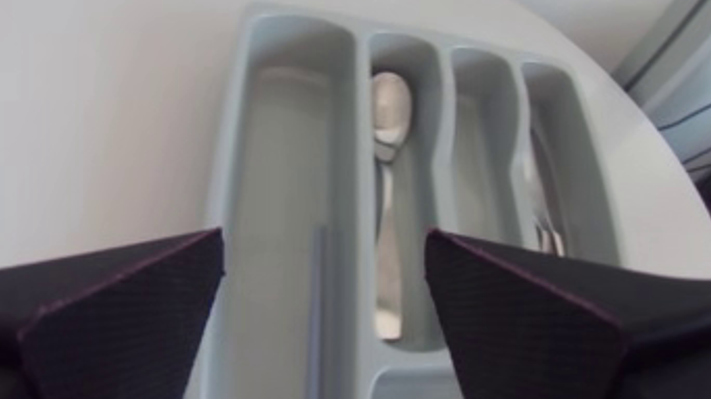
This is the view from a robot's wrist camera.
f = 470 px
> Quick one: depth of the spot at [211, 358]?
Close to 9.6 in.
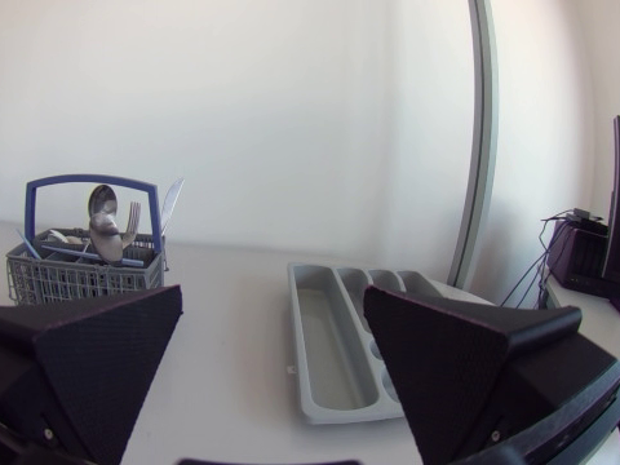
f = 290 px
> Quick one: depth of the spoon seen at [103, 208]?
Close to 11.5 in.
